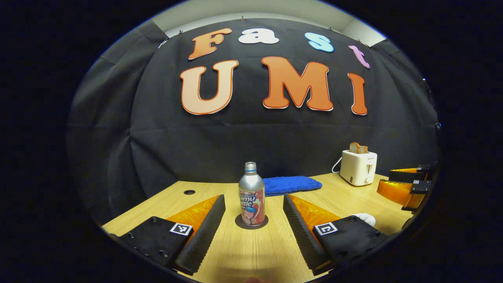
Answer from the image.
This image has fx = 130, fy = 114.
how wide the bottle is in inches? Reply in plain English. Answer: From the image, the width of the bottle is estimated at 2.0 in.
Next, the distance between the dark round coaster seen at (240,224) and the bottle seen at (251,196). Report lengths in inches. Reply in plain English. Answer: The distance separating the dark round coaster and the bottle is roughly 4.5 in.
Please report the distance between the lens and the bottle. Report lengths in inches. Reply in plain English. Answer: The range from the camera to the bottle is 8.7 in.
